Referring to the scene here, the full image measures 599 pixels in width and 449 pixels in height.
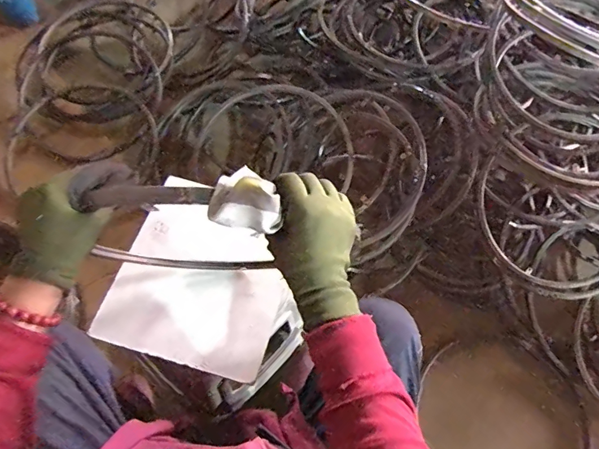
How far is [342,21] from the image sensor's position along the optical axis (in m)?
1.296

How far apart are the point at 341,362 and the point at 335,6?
3.960 ft

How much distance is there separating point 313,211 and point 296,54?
1115 millimetres

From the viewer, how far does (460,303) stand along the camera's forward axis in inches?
41.15

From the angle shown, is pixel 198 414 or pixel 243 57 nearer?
pixel 198 414

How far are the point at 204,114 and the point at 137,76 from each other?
1.196 feet

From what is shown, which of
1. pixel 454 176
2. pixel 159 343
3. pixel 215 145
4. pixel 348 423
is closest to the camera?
pixel 348 423

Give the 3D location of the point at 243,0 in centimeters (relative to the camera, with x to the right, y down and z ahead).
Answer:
(-19.0, -75.8, 146.6)

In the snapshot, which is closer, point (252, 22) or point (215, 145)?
point (215, 145)

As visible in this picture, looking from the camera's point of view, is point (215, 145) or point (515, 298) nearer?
point (515, 298)

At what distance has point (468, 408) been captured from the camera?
99.0 centimetres

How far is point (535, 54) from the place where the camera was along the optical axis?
42.77 inches

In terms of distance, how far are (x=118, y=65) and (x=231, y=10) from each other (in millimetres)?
423

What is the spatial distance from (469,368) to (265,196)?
2.800 ft

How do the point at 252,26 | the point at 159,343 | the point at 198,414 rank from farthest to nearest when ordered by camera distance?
the point at 252,26
the point at 198,414
the point at 159,343

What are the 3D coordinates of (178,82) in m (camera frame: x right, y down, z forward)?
(-0.379, -0.446, 1.361)

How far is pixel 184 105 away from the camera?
1228 millimetres

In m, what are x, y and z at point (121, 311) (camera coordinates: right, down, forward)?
(-0.301, 0.147, 0.737)

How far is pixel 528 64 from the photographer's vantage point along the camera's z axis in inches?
43.31

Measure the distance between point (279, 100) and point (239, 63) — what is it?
27.2 cm

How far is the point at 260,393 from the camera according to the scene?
908 mm

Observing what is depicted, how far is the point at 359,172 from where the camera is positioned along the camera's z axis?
3.636 ft

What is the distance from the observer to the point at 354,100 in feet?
3.638
